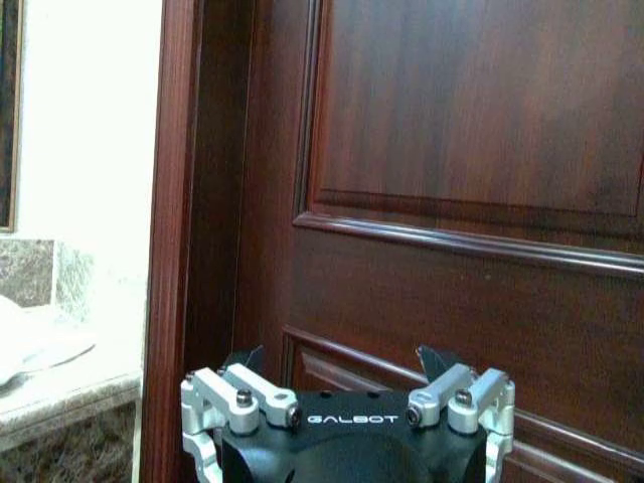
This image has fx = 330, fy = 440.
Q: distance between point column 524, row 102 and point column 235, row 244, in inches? 17.9 inches.
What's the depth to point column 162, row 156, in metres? 0.510 metres.
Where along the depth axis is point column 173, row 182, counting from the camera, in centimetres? 50.3 centimetres.
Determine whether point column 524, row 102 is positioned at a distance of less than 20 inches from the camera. Yep.
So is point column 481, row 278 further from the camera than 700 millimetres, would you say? Nope.
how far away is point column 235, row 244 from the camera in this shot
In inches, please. 22.8 inches.
